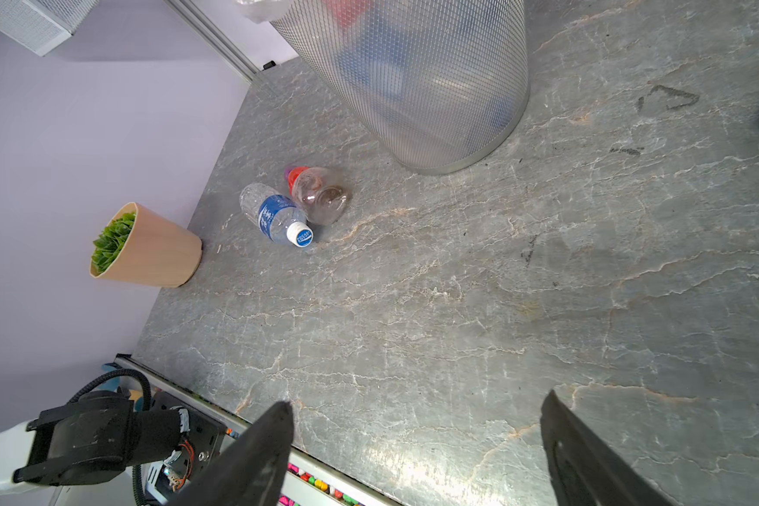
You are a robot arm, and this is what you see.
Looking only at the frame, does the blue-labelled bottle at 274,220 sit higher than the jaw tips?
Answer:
Yes.
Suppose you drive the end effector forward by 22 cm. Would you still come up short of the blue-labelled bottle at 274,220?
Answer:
yes
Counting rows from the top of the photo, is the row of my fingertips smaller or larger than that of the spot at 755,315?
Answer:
Larger.
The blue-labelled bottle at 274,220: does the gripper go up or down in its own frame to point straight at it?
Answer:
Down.
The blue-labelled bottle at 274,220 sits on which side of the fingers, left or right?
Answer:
Left.
